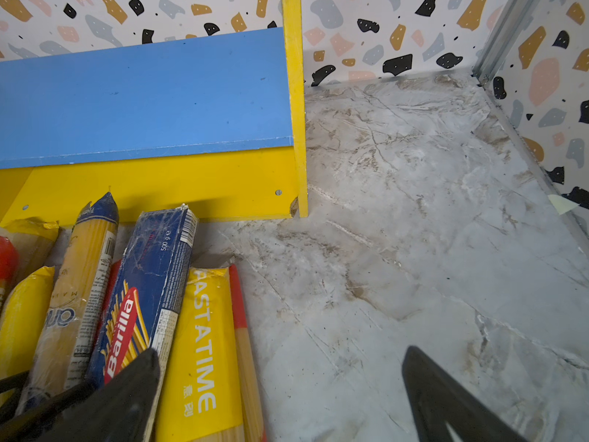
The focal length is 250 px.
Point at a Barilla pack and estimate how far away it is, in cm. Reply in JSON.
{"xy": [138, 326], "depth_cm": 22.4}
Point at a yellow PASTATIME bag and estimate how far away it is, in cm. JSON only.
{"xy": [200, 398], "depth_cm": 21.8}
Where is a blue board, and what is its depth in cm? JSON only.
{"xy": [195, 95], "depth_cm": 27.8}
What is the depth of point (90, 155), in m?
0.254
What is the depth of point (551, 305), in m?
0.271
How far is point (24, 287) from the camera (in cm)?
27.7
